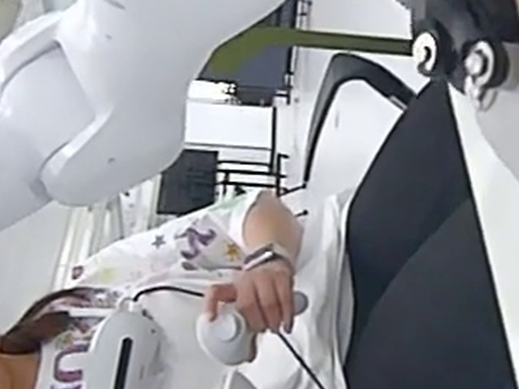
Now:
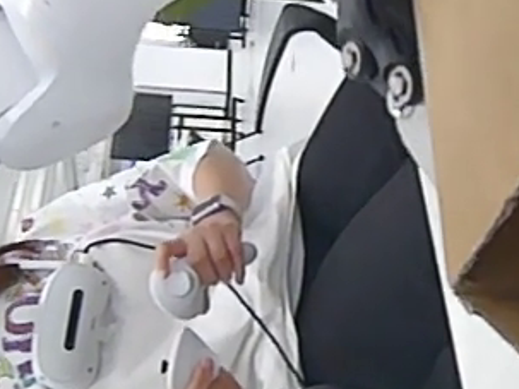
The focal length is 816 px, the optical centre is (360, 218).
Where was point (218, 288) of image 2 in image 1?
[266, 336]
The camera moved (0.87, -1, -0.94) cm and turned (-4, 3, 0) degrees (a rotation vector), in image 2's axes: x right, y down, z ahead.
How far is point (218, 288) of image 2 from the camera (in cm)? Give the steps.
In image 1: (266, 336)
Lens distortion: small
With the camera's turn undone = (266, 336) rotated by (4, -3, 0) degrees = (223, 279)
Disparity in y = 279 − 288 = -9 px, too small to triangulate
Depth ≈ 96.3 cm
